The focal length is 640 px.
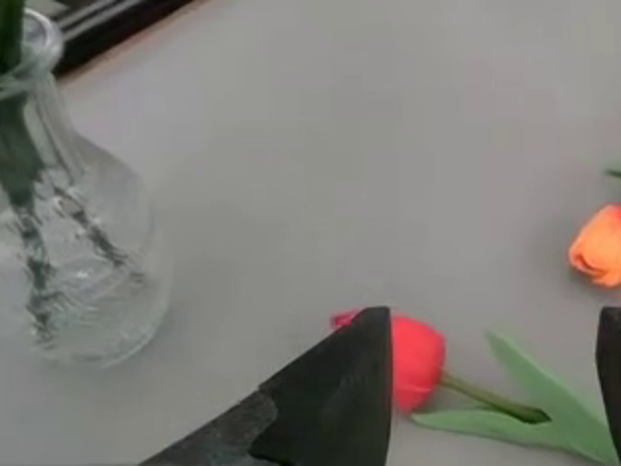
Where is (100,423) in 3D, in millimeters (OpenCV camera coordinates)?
(-80, 74, 271)

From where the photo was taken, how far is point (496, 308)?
0.291m

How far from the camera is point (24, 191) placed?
0.740ft

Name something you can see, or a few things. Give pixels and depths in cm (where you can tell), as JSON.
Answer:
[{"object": "pink-red tulip", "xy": [411, 359], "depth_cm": 24.5}, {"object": "clear vase", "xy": [44, 252]}]

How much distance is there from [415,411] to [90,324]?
129 millimetres

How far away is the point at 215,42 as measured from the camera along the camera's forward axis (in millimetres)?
445

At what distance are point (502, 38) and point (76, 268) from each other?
0.326m

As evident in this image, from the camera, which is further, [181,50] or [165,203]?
[181,50]

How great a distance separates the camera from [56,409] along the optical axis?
0.906 feet

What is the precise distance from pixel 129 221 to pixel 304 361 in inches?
7.32

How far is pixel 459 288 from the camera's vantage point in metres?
0.300

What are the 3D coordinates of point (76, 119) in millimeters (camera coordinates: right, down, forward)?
(-130, -65, 398)

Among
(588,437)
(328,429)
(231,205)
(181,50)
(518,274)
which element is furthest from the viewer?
(181,50)

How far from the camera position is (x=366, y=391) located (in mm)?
83

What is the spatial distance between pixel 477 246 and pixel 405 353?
0.093 metres

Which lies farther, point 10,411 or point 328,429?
point 10,411

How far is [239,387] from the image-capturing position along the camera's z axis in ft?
0.905

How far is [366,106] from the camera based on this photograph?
1.292 feet
